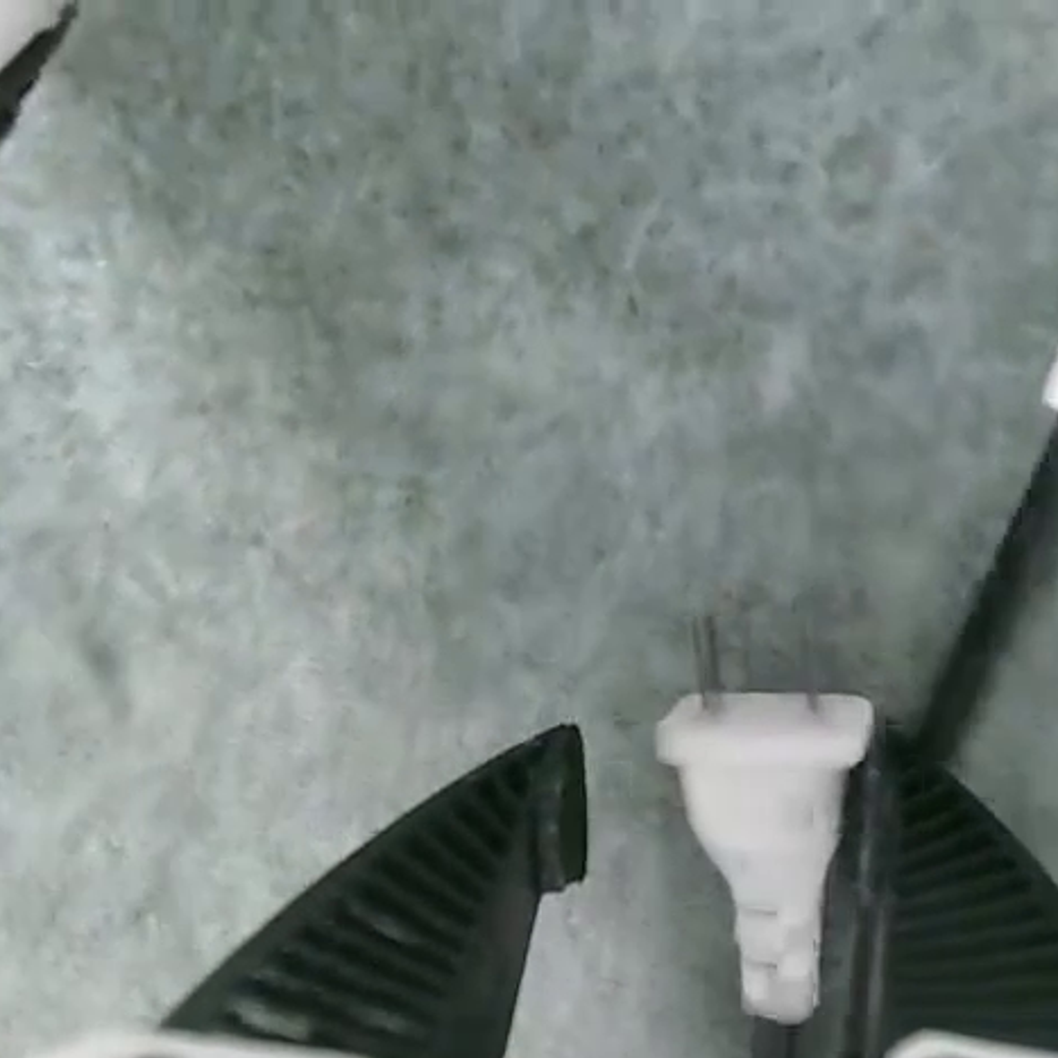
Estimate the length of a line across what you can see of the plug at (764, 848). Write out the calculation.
True size ≈ 4.5 cm
Edge pixels: (764, 694), (764, 1018)
Apparent size = 1018 - 694 = 324 px
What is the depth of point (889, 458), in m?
0.125
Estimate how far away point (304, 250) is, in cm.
14.0
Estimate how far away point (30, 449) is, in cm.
15.5
